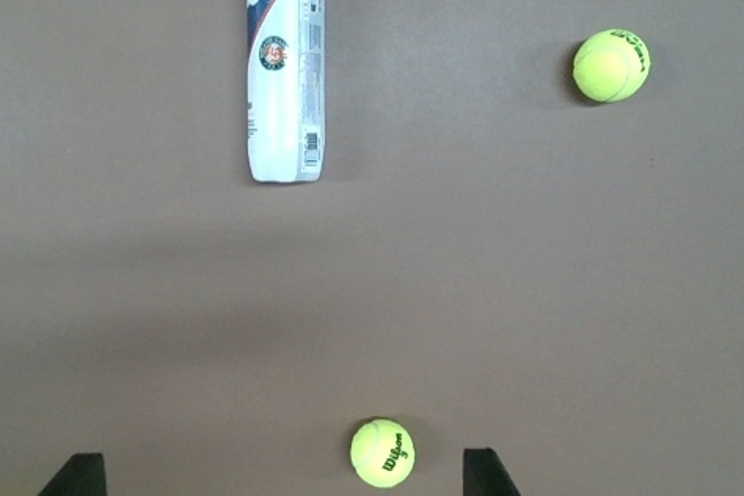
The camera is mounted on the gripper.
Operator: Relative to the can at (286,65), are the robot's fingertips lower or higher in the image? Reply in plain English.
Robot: The robot's fingertips are lower in the image.
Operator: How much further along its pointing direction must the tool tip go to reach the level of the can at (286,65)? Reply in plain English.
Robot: Ignoring sideways offset, the can at (286,65) is ahead of the fingertips along the gripper's axis by 40.4 centimetres.
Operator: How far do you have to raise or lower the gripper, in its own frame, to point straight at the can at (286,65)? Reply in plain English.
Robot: The TCP, moving up or down in the tool frame to center on the can at (286,65), needs to go 16.9 centimetres up.
